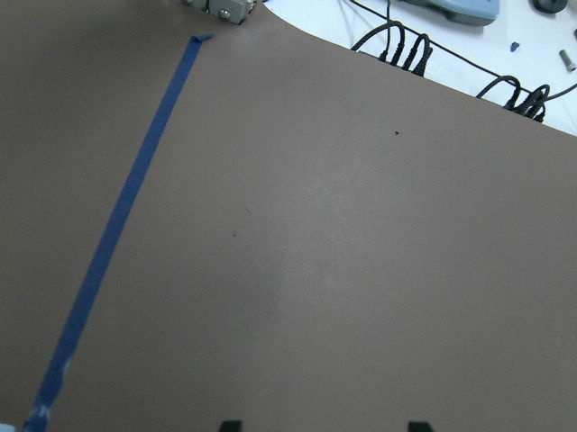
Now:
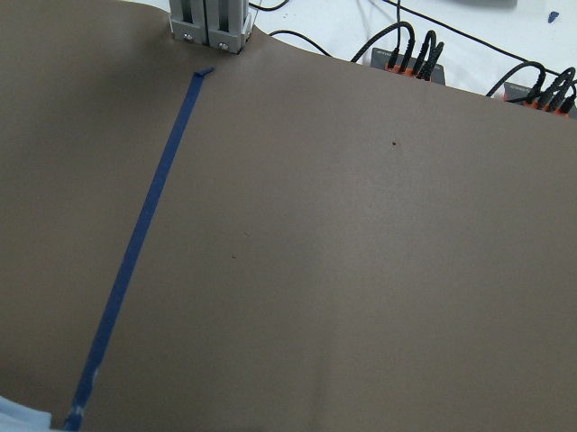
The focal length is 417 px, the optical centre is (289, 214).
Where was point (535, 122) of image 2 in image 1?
[521, 128]
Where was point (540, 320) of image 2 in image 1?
[540, 315]
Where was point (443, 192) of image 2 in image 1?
[444, 184]
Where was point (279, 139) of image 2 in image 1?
[282, 116]
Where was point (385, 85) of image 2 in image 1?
[386, 77]
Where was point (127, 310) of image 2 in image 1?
[109, 289]
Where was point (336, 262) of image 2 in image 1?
[345, 247]
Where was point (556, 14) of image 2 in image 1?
[517, 45]
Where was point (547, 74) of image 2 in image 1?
[521, 91]
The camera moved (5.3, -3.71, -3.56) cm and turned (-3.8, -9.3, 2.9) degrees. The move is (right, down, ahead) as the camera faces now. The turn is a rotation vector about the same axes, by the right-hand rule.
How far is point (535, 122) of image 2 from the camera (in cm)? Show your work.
Same point in image 1: (521, 128)
Lens distortion: small
Corrected for the turn = (521, 128) rotated by (3.8, 9.3, -2.9) degrees = (619, 72)
Parallax in x = 619 - 535 = 84 px
Pixels from centre = 619 - 289 = 330 px
Depth = (focal length * move right - pixels from centre * move ahead) / parallax = (417 * 5.3 - 330 * (-3.56)) / 84 = (2210.1 - (-1174.8)) / 84 = 3384.9 / 84 = 40.3 cm
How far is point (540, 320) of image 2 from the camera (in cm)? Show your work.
Same point in image 1: (540, 315)
Lens distortion: small
Corrected for the turn = (540, 315) rotated by (3.8, 9.3, -2.9) degrees = (644, 281)
Parallax in x = 644 - 540 = 104 px
Pixels from centre = 644 - 289 = 355 px
Depth = (focal length * move right - pixels from centre * move ahead) / parallax = (417 * 5.3 - 355 * (-3.56)) / 104 = (2210.1 - (-1263.8)) / 104 = 3473.9 / 104 = 33.4 cm
